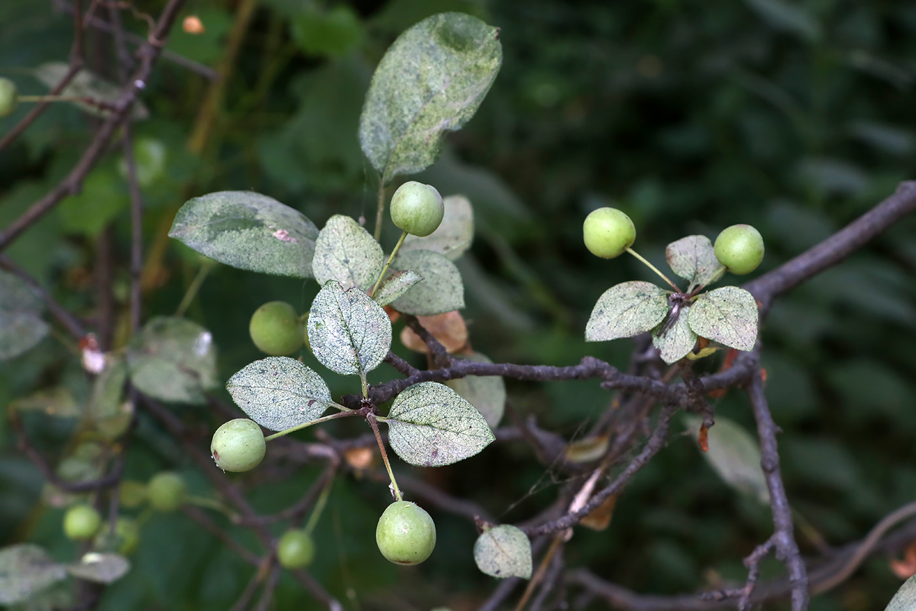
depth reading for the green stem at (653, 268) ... 32.9 centimetres
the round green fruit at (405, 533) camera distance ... 28.7 centimetres
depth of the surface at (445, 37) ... 35.5 centimetres
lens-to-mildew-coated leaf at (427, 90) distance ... 35.9 centimetres
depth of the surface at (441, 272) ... 34.7 centimetres
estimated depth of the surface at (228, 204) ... 33.4 centimetres
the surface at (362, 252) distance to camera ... 32.3 centimetres
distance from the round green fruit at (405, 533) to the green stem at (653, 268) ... 11.9 centimetres
